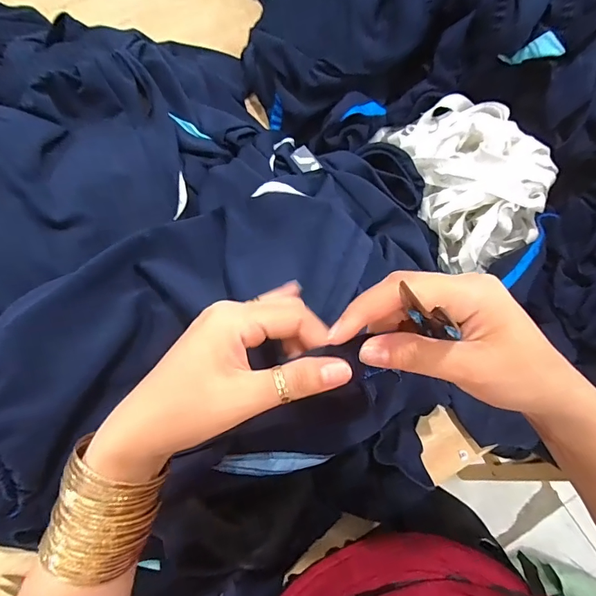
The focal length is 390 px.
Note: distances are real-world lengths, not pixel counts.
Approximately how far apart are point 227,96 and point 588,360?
0.647 metres

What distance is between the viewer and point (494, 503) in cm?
118.7

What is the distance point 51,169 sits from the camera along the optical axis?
1.463 ft

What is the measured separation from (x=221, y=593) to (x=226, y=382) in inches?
14.28

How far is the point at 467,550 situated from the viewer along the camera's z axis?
38.8 centimetres

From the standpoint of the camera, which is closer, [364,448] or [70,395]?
[70,395]

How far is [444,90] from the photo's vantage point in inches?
20.00

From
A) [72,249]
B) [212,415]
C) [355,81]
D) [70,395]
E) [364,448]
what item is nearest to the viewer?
[212,415]

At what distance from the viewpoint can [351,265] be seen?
0.372 metres

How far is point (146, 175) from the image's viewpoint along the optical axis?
485 mm

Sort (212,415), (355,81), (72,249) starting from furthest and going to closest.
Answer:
1. (355,81)
2. (72,249)
3. (212,415)

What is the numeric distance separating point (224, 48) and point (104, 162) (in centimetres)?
38.7

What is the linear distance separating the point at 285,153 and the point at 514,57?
0.992ft

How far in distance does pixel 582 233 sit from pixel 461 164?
0.234 m

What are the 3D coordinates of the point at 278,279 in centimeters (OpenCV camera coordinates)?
(-1.8, -1.7, 36.1)

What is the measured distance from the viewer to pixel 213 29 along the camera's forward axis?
721 millimetres

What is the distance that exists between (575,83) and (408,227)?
260 mm

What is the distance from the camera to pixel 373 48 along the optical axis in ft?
1.632

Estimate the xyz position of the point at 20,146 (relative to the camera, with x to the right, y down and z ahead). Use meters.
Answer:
(-0.314, -0.172, 0.444)

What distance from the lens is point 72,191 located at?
0.441 meters

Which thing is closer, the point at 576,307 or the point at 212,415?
the point at 212,415

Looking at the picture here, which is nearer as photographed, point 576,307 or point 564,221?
point 576,307

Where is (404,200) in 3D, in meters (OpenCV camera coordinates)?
(0.131, -0.120, 0.482)
